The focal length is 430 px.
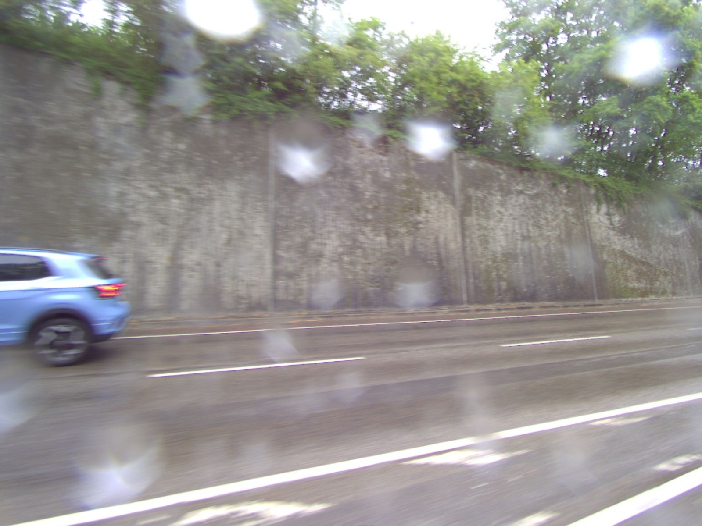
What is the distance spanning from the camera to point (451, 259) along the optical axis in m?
13.3

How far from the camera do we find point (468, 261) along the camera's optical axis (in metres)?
13.6

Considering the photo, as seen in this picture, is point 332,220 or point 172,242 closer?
point 172,242

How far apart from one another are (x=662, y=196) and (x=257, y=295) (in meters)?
18.3

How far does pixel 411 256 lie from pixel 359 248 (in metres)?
1.71

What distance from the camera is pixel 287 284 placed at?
1104 cm

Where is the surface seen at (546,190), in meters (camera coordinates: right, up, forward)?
(7.19, 2.54, 15.60)

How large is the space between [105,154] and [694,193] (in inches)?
995

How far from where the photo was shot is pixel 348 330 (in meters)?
11.6

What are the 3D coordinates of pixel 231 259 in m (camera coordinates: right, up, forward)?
(-2.89, 0.07, 10.64)

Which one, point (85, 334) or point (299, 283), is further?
point (299, 283)

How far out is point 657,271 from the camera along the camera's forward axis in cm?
1739

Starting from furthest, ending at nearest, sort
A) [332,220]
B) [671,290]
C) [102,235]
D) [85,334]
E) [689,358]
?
[671,290], [332,220], [102,235], [689,358], [85,334]

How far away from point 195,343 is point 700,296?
19.8m

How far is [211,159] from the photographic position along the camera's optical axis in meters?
10.9

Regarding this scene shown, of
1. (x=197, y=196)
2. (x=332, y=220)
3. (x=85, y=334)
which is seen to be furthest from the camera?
(x=332, y=220)

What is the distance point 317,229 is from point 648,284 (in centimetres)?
1412

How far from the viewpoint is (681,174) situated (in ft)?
68.5

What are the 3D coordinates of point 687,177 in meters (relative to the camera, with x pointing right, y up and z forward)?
(16.63, 4.07, 20.75)

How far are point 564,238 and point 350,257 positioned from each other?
8.70 metres

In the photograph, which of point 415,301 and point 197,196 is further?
point 415,301

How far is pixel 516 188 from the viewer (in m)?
15.0

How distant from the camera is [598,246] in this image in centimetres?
1621
